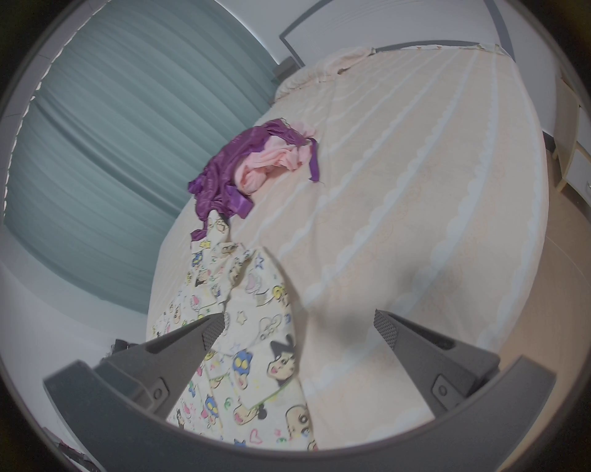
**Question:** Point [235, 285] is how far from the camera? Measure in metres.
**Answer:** The depth is 0.24 m.

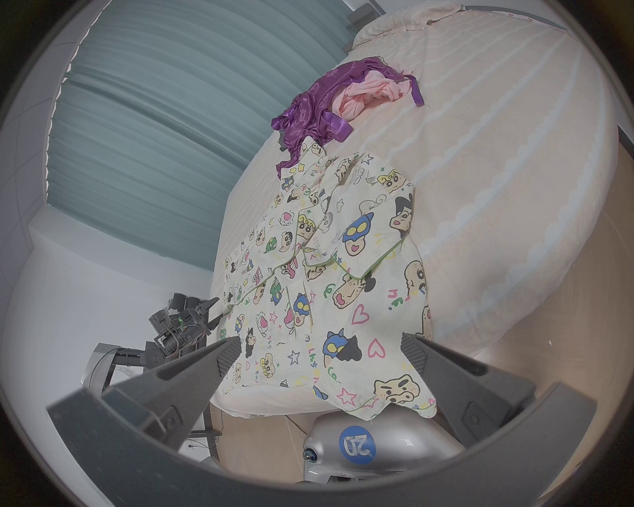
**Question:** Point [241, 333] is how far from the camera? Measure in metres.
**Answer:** The depth is 0.37 m.

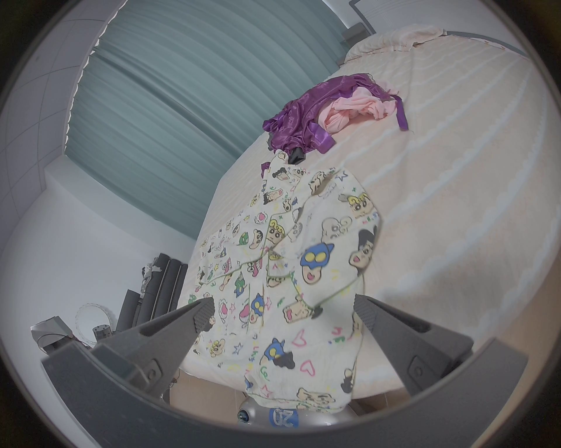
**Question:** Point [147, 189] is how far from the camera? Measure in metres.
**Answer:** The depth is 1.60 m.

